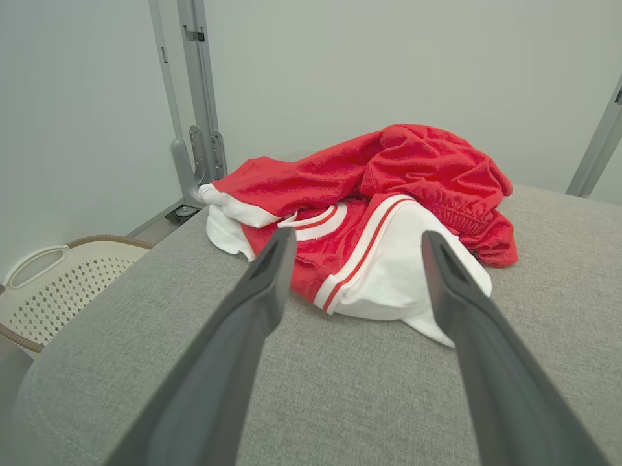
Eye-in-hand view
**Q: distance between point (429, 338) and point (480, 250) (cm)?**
9.8 cm.

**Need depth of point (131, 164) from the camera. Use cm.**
73.0 cm.

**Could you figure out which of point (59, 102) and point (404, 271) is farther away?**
Point (59, 102).

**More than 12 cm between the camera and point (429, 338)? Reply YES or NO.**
YES.

